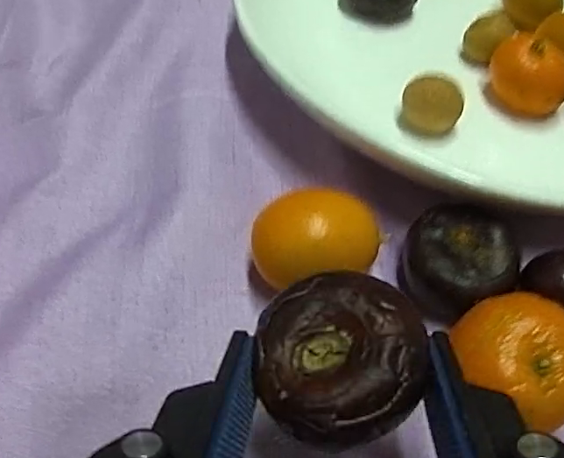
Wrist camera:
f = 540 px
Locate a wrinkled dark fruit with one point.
column 340, row 357
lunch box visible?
no
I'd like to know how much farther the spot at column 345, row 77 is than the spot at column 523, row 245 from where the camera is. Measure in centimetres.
4.5 cm
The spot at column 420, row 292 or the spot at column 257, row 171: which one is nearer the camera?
the spot at column 420, row 292
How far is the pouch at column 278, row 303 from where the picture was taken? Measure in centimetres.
not in this picture
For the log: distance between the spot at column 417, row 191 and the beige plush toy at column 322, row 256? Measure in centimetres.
can't see any beige plush toy
